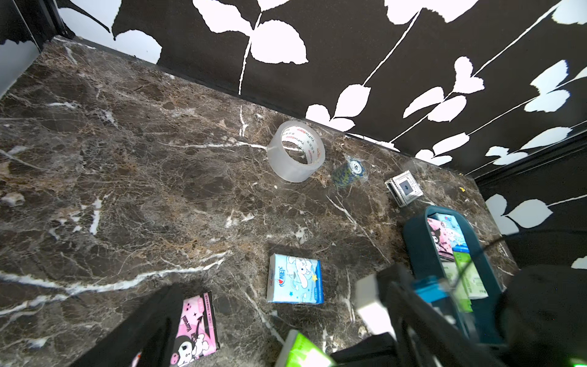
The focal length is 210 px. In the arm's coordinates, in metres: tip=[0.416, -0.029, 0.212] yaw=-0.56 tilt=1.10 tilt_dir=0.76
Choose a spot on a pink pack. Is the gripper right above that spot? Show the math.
Pink pack: pixel (196, 339)
Going straight down, the gripper lands at: (218, 310)
Error right in the image ≈ -0.021 m
Error up in the image ≈ -0.024 m
Image right, in the arm's axes = (cos(yaw), sin(yaw)) = (cos(-0.56), sin(-0.56)) = (0.847, -0.531)
Image up, in the arm's axes = (-sin(yaw), cos(yaw)) = (0.531, 0.847)
Move = error right · image right + error up · image up = -0.021 · (0.847, -0.531) + (-0.024) · (0.531, 0.847) = (-0.031, -0.009) m
New position = tip + move = (0.416, -0.029) + (-0.031, -0.009) = (0.385, -0.038) m
Length of the move = √((-0.031)² + (-0.009)²) = 0.032 m
Lined up (within 0.02 m)? 0.032 ≥ 0.02, so no
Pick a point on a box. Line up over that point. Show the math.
Box: pixel (294, 282)
Going straight down, the gripper lands at: (218, 310)
Error right in the image ≈ 0.087 m
Error up in the image ≈ 0.029 m
Image right, in the arm's axes = (cos(yaw), sin(yaw)) = (cos(-0.56), sin(-0.56)) = (0.847, -0.531)
Image up, in the arm's axes = (-sin(yaw), cos(yaw)) = (0.531, 0.847)
Move = error right · image right + error up · image up = 0.087 · (0.847, -0.531) + 0.029 · (0.531, 0.847) = (0.089, -0.022) m
New position = tip + move = (0.416, -0.029) + (0.089, -0.022) = (0.505, -0.051) m
Length of the move = √(0.089² + (-0.022)²) = 0.092 m
Lined up to begin with (within 0.02 m)? 0.092 ≥ 0.02, so no
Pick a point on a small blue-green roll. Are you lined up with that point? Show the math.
Small blue-green roll: pixel (349, 172)
Going straight down, the gripper lands at: (218, 310)
Error right in the image ≈ 0.194 m
Error up in the image ≈ 0.207 m
Image right, in the arm's axes = (cos(yaw), sin(yaw)) = (cos(-0.56), sin(-0.56)) = (0.847, -0.531)
Image up, in the arm's axes = (-sin(yaw), cos(yaw)) = (0.531, 0.847)
Move = error right · image right + error up · image up = 0.194 · (0.847, -0.531) + 0.207 · (0.531, 0.847) = (0.274, 0.072) m
New position = tip + move = (0.416, -0.029) + (0.274, 0.072) = (0.690, 0.043) m
Length of the move = √(0.274² + 0.072²) = 0.283 m
Lined up (within 0.02 m)? 0.283 ≥ 0.02, so no
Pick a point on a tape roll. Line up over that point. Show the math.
Tape roll: pixel (294, 131)
Going straight down, the gripper lands at: (218, 310)
Error right in the image ≈ 0.087 m
Error up in the image ≈ 0.272 m
Image right, in the arm's axes = (cos(yaw), sin(yaw)) = (cos(-0.56), sin(-0.56)) = (0.847, -0.531)
Image up, in the arm's axes = (-sin(yaw), cos(yaw)) = (0.531, 0.847)
Move = error right · image right + error up · image up = 0.087 · (0.847, -0.531) + 0.272 · (0.531, 0.847) = (0.218, 0.184) m
New position = tip + move = (0.416, -0.029) + (0.218, 0.184) = (0.634, 0.155) m
Length of the move = √(0.218² + 0.184²) = 0.285 m
Lined up to begin with (within 0.02 m)? 0.285 ≥ 0.02, so no
